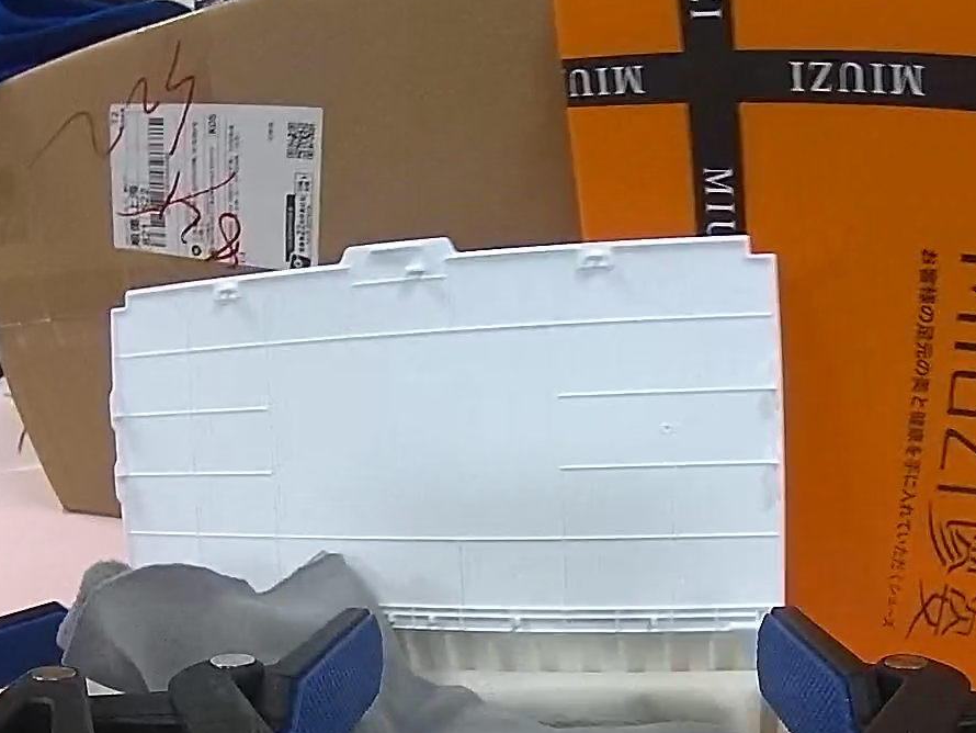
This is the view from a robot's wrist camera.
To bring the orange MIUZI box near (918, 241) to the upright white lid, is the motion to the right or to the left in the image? left
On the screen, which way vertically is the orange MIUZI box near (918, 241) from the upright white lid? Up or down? up
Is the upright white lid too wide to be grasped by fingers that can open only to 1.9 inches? Yes.
